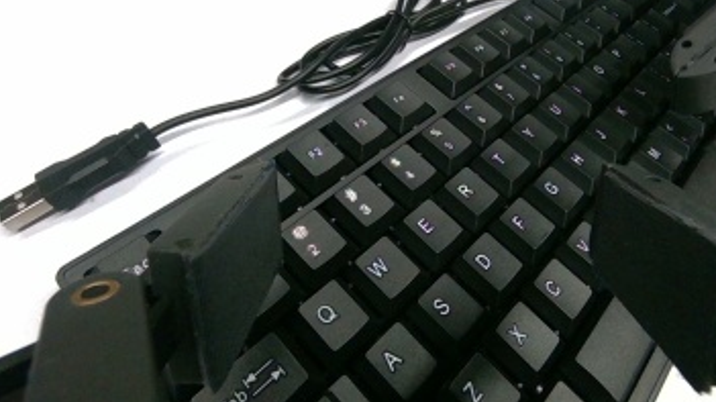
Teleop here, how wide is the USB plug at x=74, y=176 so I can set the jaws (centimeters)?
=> 1.3 cm.
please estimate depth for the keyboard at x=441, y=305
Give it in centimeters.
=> 11.7 cm.
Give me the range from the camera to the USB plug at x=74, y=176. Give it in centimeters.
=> 13.3 cm.
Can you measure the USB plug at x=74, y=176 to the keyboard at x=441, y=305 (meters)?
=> 0.115 m.
